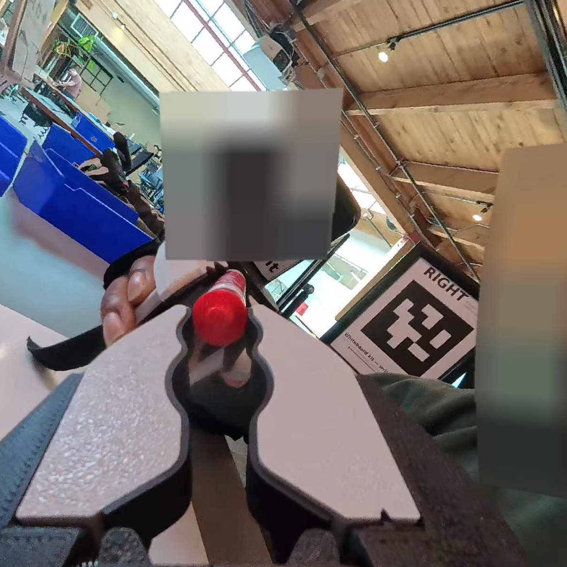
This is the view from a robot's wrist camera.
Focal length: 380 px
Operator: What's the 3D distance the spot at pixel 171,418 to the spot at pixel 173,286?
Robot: About 7.3 cm.
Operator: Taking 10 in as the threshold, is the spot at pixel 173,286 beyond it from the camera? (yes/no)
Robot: no
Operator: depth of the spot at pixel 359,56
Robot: About 506.4 cm.
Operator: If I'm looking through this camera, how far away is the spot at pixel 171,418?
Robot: About 7.6 cm.
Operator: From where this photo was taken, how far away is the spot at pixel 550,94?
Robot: About 352.5 cm from the camera.
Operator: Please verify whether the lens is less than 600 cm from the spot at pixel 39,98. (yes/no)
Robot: yes
